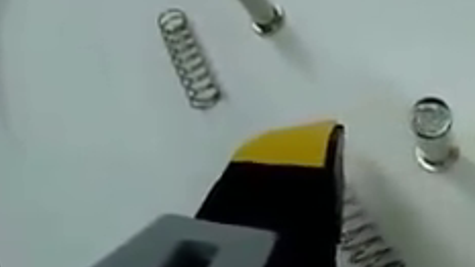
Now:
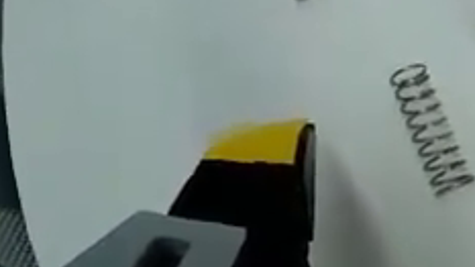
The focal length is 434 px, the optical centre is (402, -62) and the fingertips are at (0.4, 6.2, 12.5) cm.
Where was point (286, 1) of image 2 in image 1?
[190, 112]
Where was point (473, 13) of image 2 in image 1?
[375, 89]
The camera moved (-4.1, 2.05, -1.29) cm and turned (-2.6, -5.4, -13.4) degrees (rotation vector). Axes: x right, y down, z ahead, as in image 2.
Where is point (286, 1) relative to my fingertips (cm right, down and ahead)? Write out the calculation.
Same point in image 1: (190, 112)
Lens distortion: too large to triangulate
Estimated depth ≈ 19.6 cm
Right of the camera ≈ -5.4 cm
Down from the camera ≈ 2.9 cm
From the fingertips = (right, down, depth) - fingertips = (-5.4, 2.9, 19.6) - (0.4, 6.2, 12.5) = (-5.8, -3.3, 7.1) cm
Between the fingers? no
